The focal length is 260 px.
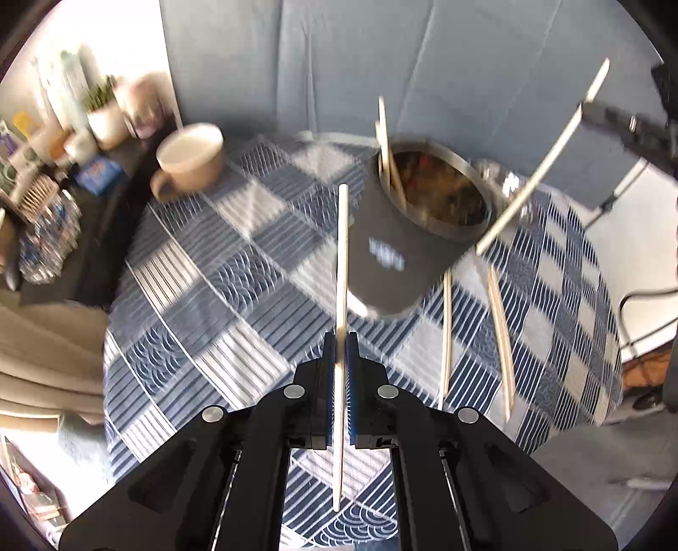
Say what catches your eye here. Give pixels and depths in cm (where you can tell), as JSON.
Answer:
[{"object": "holder", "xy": [428, 212]}, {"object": "table", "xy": [191, 305], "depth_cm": 26.4}]

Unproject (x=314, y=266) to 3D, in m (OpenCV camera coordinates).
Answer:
(-0.028, -0.011, 0.312)

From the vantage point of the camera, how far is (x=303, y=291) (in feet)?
0.971

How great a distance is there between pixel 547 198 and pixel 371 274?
60.5 cm

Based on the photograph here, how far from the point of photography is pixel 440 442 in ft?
0.202

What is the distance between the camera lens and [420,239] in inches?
6.76

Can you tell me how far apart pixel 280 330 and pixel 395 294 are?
12.6 cm

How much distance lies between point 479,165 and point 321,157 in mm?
300

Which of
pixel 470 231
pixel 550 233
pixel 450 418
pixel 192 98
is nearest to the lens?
pixel 450 418

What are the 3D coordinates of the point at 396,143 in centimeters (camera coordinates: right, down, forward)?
(4.8, -10.9, 19.3)

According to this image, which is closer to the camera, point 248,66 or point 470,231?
point 470,231

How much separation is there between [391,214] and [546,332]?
0.367m

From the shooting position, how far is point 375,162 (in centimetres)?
17.6

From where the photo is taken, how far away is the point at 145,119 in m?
0.274

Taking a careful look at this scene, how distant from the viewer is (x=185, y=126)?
357mm

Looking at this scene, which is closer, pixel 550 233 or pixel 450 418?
pixel 450 418

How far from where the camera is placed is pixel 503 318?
31.4 centimetres

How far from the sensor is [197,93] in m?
0.304
